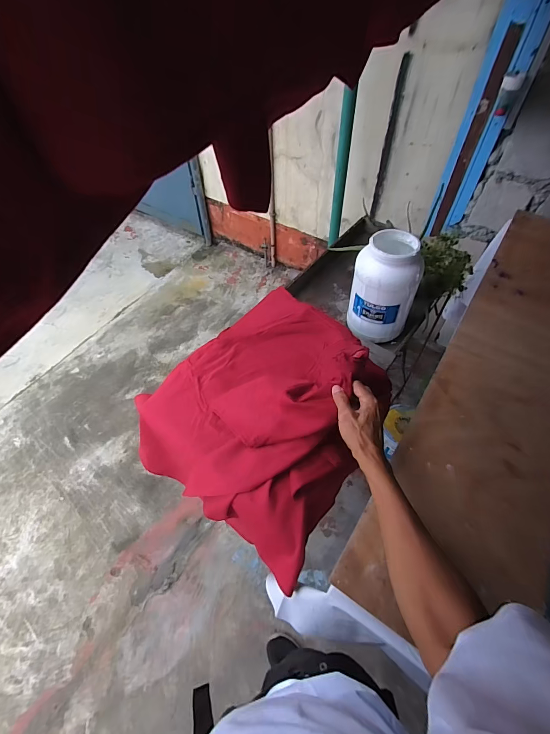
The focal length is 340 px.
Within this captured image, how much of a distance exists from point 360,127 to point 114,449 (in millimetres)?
1849

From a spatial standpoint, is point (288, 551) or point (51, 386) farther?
point (51, 386)

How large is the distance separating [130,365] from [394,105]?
1776 mm

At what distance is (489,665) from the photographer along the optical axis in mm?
285

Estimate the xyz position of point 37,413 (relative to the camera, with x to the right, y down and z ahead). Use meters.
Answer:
(-1.267, 0.247, 1.794)

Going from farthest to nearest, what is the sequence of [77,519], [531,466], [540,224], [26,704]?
[77,519] > [26,704] > [540,224] > [531,466]

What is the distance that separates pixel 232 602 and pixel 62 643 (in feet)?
2.037

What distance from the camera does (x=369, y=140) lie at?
146.2 centimetres

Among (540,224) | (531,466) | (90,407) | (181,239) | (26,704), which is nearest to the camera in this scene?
(531,466)

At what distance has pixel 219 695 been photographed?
3.672ft

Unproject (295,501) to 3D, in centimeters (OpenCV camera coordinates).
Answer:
(3.6, 24.1, 60.4)

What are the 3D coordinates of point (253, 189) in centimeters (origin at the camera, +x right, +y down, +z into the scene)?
(-1.4, -11.6, 21.9)

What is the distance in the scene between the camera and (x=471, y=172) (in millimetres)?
1236

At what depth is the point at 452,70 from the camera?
1.140 metres

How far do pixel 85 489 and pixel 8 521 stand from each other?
1.075ft

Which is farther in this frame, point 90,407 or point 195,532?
point 90,407

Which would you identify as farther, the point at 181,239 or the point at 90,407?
the point at 181,239

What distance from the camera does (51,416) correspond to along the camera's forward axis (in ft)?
5.777

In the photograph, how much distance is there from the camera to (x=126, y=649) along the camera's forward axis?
1.207 meters

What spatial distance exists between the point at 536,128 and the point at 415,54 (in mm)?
491

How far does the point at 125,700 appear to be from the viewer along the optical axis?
3.710 feet

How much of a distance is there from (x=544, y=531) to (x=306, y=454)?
395mm

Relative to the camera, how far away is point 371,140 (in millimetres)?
1454
